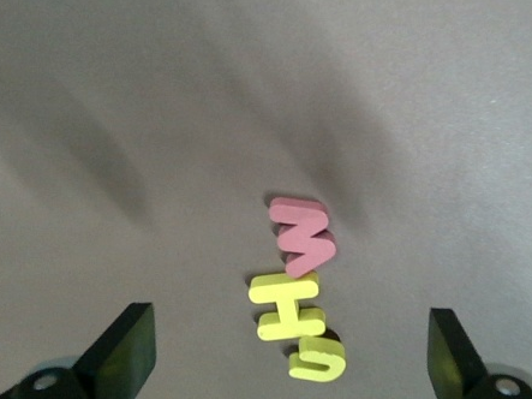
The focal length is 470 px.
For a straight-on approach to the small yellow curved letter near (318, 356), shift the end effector 9 millimetres to the right and 34 millimetres down.
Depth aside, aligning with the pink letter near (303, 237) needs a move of 2 millimetres to the right and 24 millimetres up.
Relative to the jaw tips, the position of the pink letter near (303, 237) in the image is higher.
